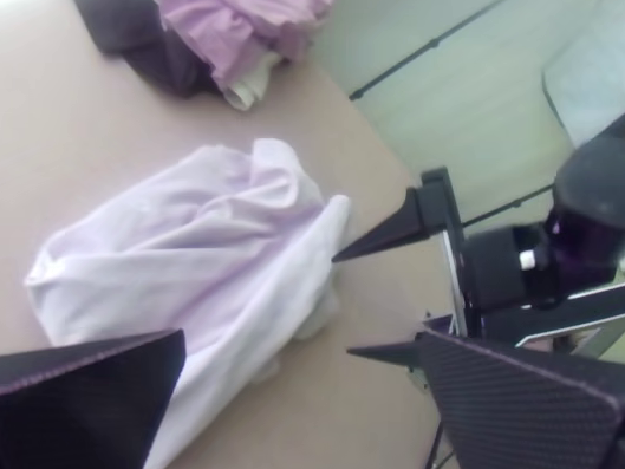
Going straight from the bunched shirt at [176, 238] to point [12, 92] covers 8.2 in.
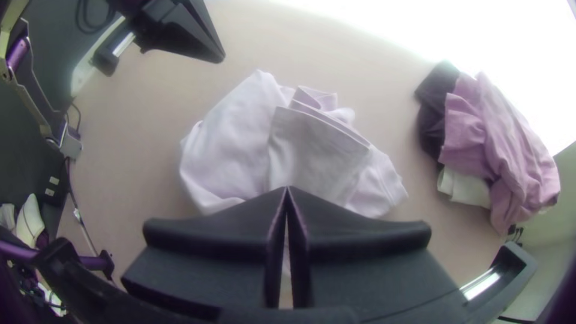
Going straight from the shirt at [240, 144] to point [426, 132] covers 10.2 in.
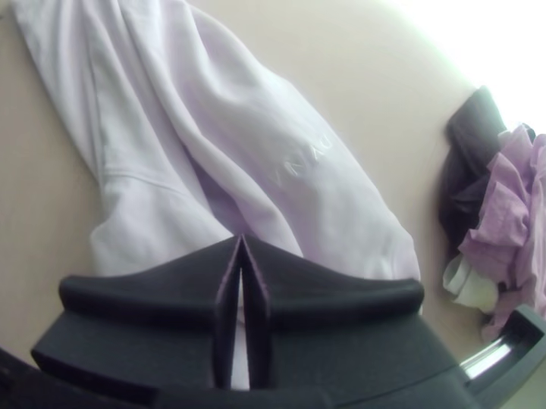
Going straight from point [396, 68] to point [387, 145] covers 3.8 in.
